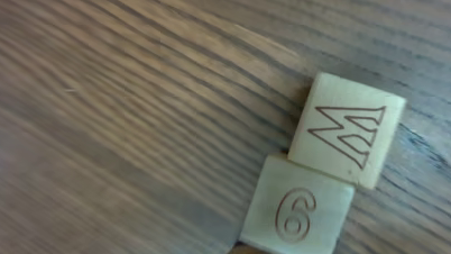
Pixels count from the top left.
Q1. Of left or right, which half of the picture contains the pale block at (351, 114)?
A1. right

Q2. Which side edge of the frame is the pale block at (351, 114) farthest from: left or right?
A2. left

